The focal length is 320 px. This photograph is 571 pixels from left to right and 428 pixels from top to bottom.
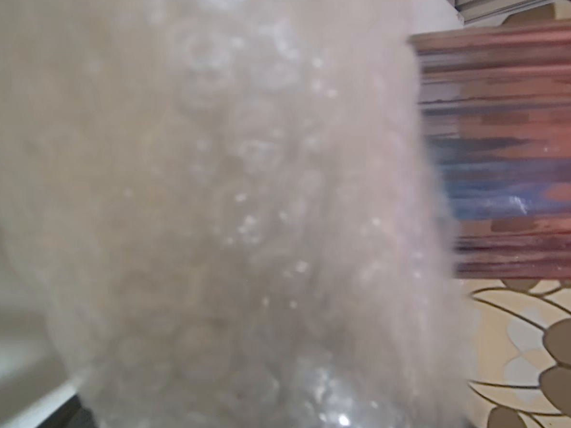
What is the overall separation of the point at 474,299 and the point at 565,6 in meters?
0.38

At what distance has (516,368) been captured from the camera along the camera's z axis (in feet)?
1.70

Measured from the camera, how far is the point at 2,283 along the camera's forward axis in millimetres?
81

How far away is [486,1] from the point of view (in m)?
0.45

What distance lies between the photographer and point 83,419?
80mm

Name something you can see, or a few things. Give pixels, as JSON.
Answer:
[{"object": "tube", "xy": [247, 189]}]

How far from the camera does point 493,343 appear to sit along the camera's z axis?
532mm

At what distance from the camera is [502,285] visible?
0.52 metres

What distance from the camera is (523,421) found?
523mm

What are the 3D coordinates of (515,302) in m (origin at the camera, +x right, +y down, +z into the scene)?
(0.338, 0.125, 0.507)

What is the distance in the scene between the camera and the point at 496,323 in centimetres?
52.5

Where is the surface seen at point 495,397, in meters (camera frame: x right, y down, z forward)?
(0.336, 0.280, 0.542)
